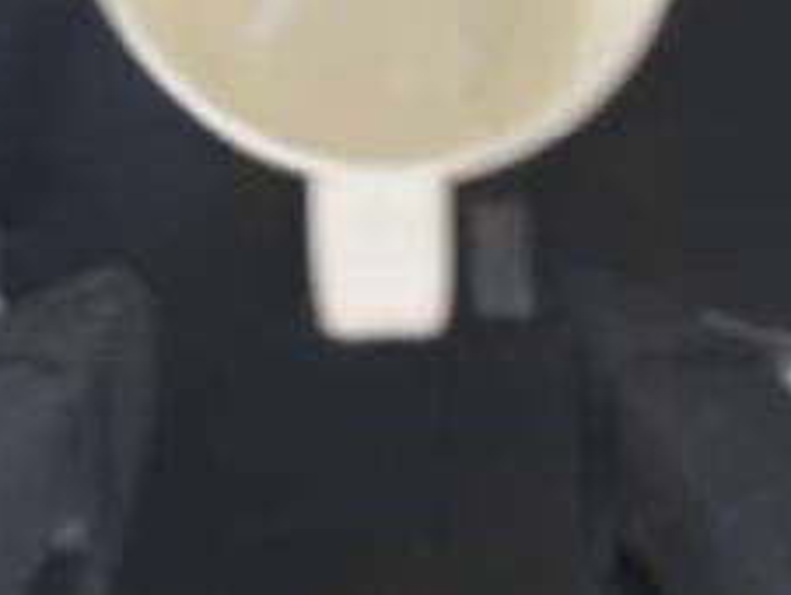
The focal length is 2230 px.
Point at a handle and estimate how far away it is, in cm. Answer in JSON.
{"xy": [383, 225], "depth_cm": 29.9}
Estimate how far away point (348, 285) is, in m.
0.301
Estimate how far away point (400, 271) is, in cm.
30.0
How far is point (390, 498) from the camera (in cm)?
37.1
